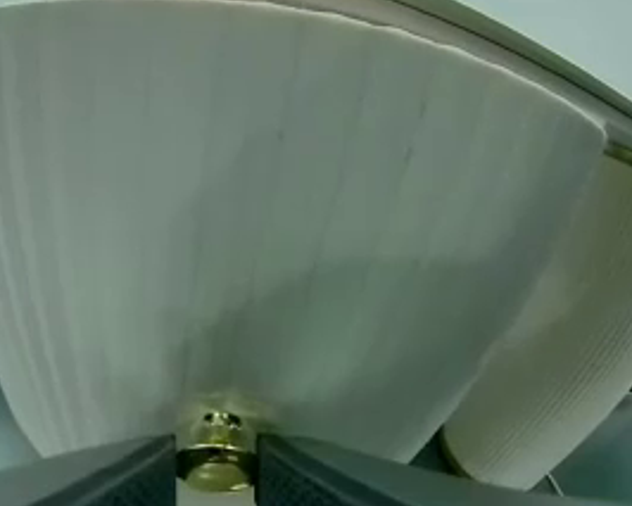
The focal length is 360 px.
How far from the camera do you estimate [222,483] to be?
0.091 m

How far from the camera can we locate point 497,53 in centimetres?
26.6

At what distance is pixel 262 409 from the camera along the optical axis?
102mm

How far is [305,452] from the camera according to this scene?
0.088 m

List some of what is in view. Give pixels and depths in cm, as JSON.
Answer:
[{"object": "small brass knob", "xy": [219, 447], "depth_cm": 9.2}]
